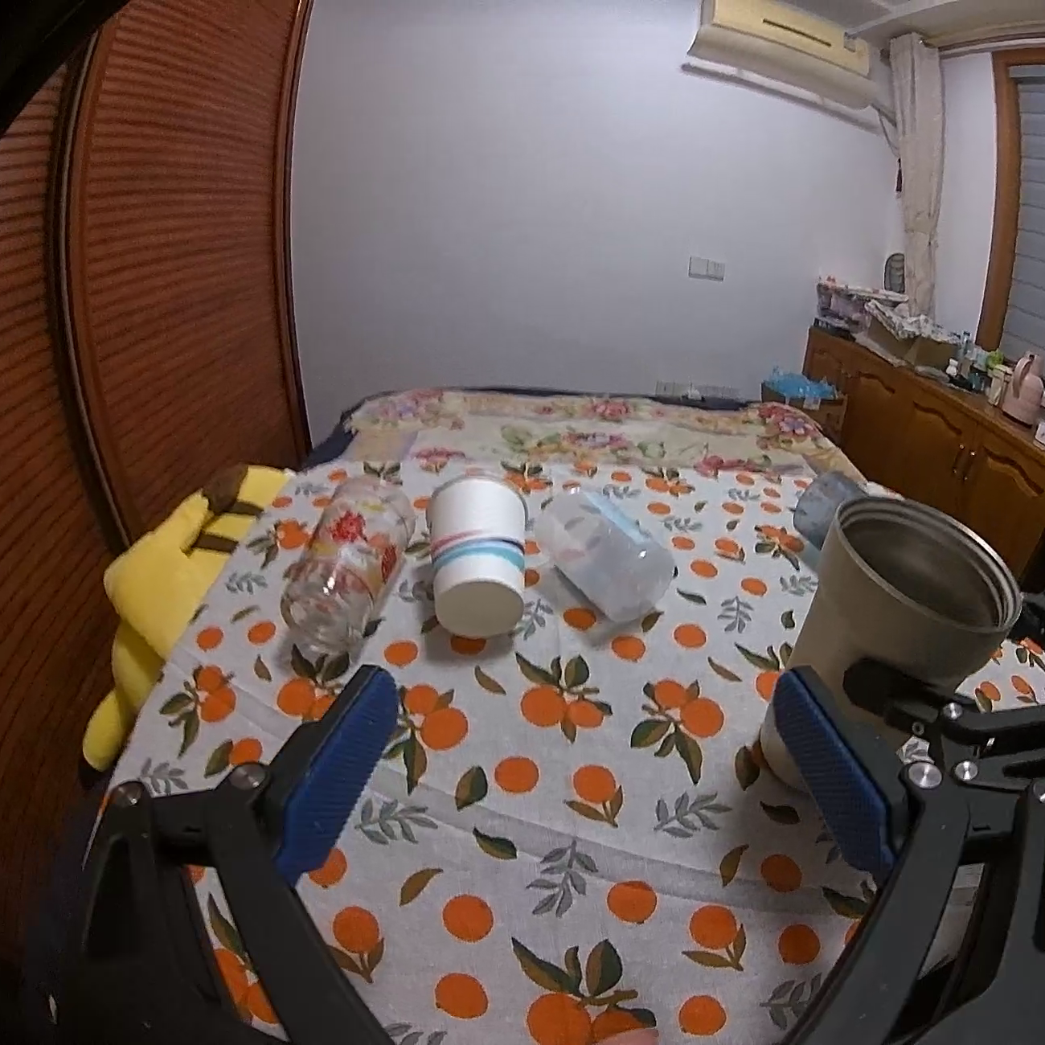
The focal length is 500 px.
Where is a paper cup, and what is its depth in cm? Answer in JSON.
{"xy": [473, 513], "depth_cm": 29.5}
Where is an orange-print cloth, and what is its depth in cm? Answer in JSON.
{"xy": [572, 854], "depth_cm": 18.3}
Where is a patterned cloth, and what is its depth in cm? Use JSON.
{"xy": [433, 426], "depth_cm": 119.8}
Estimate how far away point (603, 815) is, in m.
0.202
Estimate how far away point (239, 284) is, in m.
0.772
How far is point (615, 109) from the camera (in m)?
1.535
